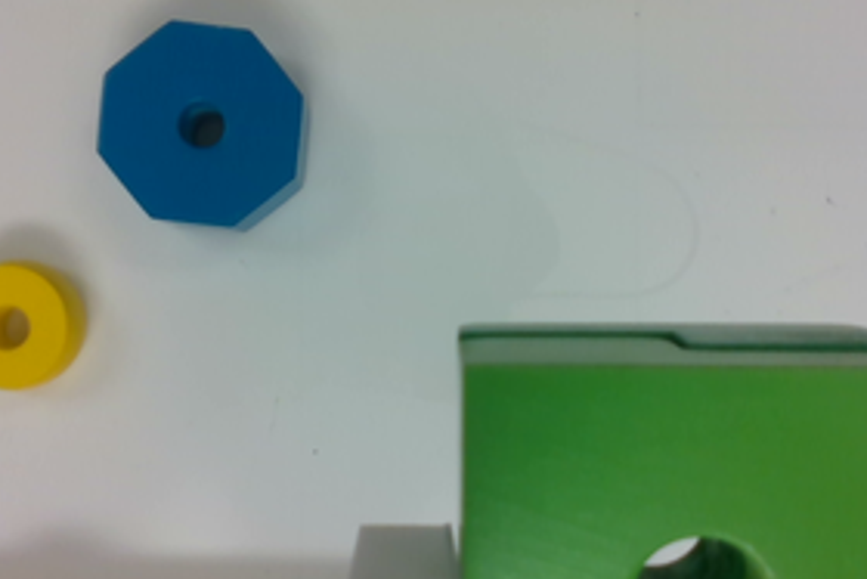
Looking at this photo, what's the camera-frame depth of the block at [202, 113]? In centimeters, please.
34.9cm

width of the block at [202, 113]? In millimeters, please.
70mm

